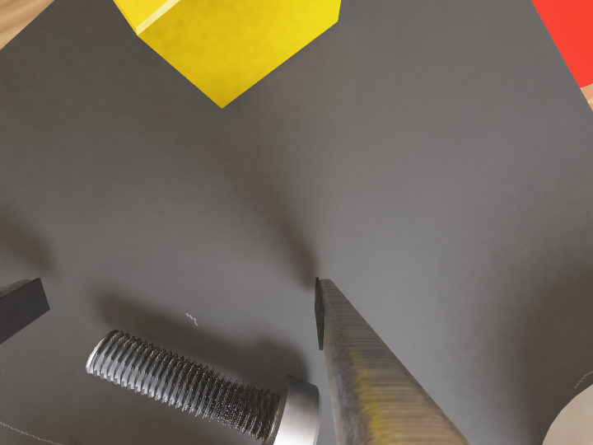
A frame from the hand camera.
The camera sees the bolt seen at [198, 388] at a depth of 0.09 metres.
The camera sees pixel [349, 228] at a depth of 0.10 metres.
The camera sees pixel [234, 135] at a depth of 0.10 metres.
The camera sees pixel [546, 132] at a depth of 0.10 metres.
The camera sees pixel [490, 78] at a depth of 0.10 metres.
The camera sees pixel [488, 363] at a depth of 0.11 metres.
